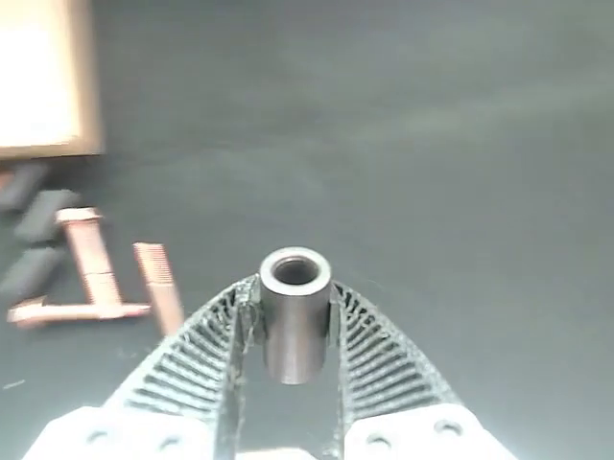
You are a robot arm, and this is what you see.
**Question:** What would you say the width of the short grey metal sleeve is in centimeters? Round it. Just the number.
**Answer:** 2

**Question:** Which is the more distant of the black desk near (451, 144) and the short grey metal sleeve?
**Answer:** black desk

**Question:** Work out how long the short grey metal sleeve is. Report lengths in centimeters. Round it. Just the number.
**Answer:** 4

